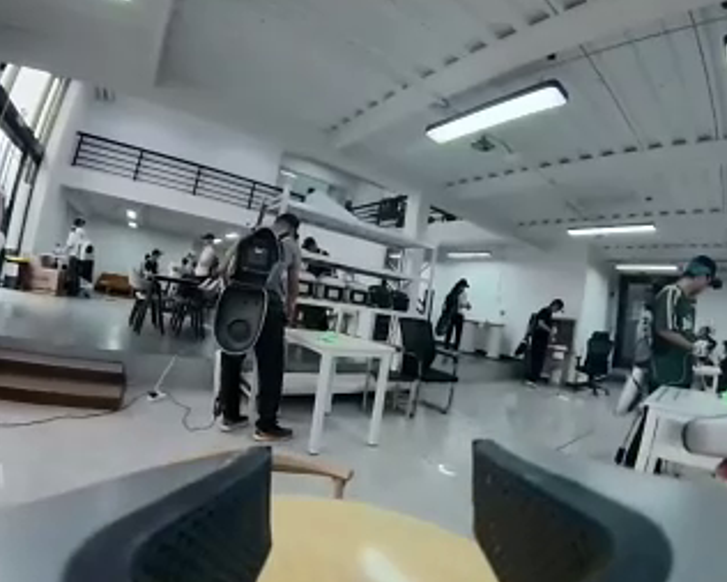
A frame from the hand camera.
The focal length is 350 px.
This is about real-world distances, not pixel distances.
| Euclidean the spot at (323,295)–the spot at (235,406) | 4.4 ft. |
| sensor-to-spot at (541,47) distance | 5.6 ft. |
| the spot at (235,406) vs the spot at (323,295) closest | The spot at (235,406). |
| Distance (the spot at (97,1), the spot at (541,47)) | 10.3 ft. |
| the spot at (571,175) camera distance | 11.5 ft. |
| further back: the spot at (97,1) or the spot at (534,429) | The spot at (534,429). |
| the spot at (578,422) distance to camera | 11.8 ft. |
